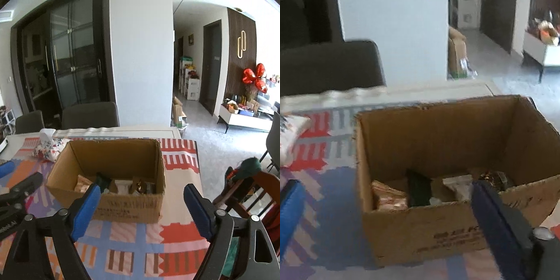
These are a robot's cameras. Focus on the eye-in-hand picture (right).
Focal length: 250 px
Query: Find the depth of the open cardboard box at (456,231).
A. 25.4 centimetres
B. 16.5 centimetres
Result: A
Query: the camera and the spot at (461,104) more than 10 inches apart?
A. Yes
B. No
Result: A
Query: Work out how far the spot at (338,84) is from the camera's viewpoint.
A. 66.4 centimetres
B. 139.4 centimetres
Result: A
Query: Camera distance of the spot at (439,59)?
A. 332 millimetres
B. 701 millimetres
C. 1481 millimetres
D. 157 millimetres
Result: C
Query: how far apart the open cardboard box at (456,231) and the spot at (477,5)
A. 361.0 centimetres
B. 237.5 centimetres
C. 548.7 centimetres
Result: A
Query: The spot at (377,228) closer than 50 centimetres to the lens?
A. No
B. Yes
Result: B
